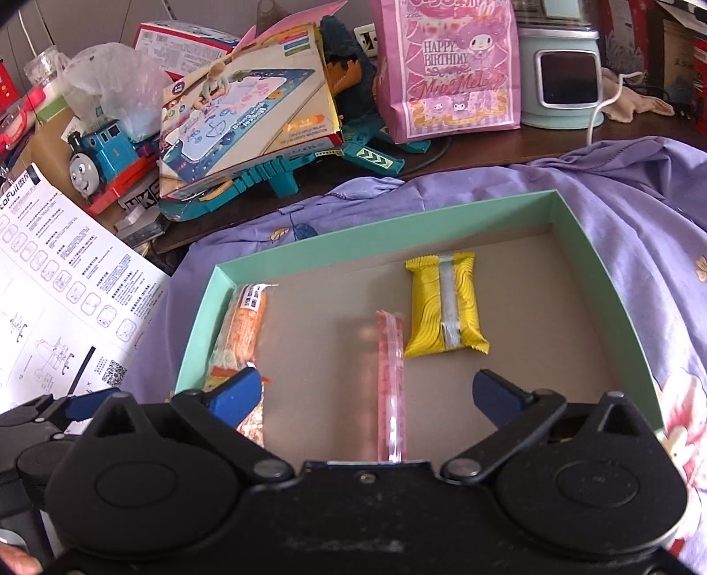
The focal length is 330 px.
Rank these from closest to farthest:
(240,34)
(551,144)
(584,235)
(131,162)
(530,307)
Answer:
(584,235), (530,307), (551,144), (131,162), (240,34)

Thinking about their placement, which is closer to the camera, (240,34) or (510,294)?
(510,294)

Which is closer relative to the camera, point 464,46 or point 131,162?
point 464,46

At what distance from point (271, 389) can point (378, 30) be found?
43.7 cm

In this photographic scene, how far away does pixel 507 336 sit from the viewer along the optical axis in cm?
26.0

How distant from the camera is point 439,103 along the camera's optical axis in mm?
395

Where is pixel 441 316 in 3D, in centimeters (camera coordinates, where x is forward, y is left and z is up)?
(26.6, -6.3, -1.9)

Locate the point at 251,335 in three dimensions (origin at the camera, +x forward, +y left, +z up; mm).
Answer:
(321, 117, -43)

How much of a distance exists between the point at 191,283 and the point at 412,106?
0.412 meters

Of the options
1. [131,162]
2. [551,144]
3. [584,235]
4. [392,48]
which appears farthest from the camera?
[131,162]

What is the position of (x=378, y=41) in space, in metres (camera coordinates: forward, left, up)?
(0.340, -0.018, 0.331)

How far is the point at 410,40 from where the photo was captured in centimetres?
31.0

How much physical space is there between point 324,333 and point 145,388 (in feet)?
0.869

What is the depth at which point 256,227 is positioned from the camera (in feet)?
1.492

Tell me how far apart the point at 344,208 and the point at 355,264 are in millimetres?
107

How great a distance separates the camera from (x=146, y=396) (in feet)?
1.110

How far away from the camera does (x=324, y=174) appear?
0.497 metres

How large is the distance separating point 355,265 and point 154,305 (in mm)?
439

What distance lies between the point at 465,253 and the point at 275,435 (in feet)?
0.824

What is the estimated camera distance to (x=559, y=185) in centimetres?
33.7

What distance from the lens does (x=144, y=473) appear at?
0.045 metres

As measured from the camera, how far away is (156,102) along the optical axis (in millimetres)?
476

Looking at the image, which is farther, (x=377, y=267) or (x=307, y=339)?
(x=377, y=267)
